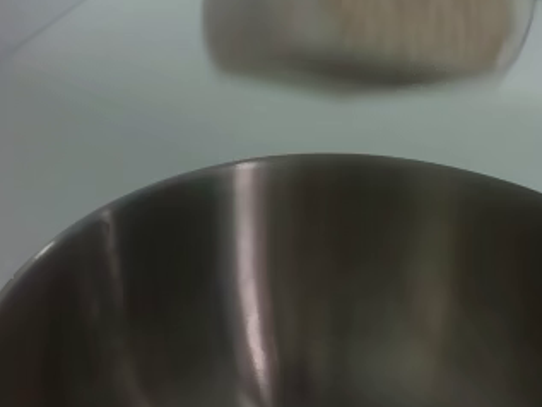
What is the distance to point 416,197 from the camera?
376 mm

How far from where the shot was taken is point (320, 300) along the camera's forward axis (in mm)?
386

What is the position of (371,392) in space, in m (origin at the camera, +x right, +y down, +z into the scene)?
(0.037, 0.069, 0.389)

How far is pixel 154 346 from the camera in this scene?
0.359m

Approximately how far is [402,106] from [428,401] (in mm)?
230

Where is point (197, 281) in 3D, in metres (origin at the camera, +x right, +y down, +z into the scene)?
(-0.026, 0.027, 0.367)

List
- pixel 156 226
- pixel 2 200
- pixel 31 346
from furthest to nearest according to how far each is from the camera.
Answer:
pixel 2 200, pixel 156 226, pixel 31 346

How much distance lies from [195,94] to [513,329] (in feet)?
0.885

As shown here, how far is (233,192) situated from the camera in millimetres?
366

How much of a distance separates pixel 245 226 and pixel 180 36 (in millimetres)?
296

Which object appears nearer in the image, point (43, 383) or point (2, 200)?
point (43, 383)

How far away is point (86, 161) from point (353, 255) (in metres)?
0.195

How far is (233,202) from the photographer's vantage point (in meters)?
0.367

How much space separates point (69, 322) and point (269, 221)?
0.084 m

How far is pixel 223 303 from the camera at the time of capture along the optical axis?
374mm

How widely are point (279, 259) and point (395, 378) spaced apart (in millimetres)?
62

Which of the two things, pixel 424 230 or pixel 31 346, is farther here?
pixel 424 230

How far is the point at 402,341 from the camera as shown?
0.388m

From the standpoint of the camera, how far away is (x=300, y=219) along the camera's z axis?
14.84 inches

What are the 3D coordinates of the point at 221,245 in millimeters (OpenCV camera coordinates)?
(-18, 15, 369)

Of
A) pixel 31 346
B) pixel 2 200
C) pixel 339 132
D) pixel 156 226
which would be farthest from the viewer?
pixel 339 132

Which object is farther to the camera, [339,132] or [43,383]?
[339,132]

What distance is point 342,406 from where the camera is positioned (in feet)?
1.268
